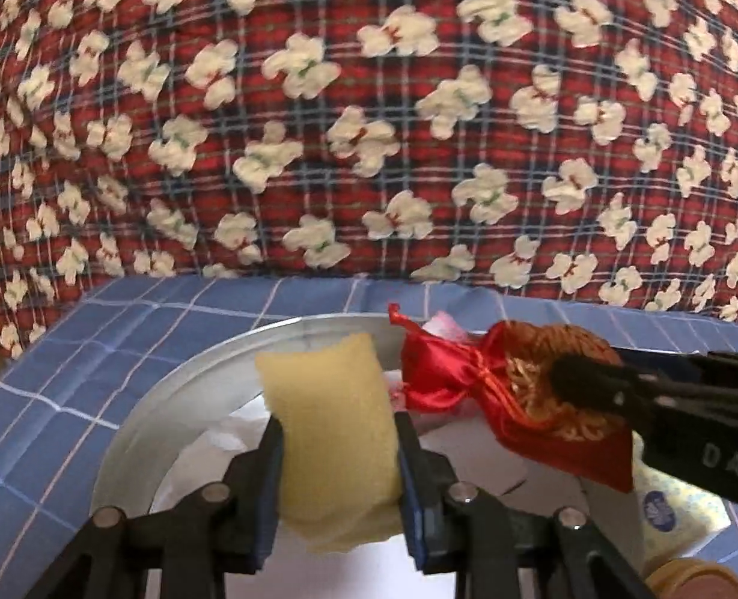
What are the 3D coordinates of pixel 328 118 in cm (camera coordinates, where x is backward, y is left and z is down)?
(-33.6, 3.7, -18.3)

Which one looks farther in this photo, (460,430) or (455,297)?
(455,297)

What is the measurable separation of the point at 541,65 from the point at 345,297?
342 millimetres

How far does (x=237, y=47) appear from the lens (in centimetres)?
29.5

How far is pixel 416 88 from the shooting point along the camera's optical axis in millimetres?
319

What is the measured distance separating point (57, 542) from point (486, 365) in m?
0.267

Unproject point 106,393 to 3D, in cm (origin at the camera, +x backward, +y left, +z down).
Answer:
(-24.8, 22.4, 7.7)

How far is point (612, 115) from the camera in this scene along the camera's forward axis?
12.57 inches

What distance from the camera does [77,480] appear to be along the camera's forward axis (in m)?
0.170

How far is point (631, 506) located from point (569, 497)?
4.5 centimetres

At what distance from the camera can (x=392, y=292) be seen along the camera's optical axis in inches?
16.64

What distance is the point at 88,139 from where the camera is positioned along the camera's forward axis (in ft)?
1.079

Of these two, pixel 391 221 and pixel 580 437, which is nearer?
pixel 580 437

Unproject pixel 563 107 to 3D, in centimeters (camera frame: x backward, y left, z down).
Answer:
(-32.2, -21.5, -21.2)

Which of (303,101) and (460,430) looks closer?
(460,430)

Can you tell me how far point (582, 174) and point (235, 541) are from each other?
45.6 centimetres

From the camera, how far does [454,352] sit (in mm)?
146

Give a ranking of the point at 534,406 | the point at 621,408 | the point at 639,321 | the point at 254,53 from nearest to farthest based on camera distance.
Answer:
the point at 621,408
the point at 534,406
the point at 254,53
the point at 639,321

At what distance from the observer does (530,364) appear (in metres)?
0.144

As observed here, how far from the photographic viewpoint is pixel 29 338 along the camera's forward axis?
1.611 ft

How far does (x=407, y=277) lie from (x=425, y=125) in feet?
0.598

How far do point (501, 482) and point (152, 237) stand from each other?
1.586 feet

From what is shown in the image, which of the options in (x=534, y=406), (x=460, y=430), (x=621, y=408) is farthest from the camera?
(x=460, y=430)
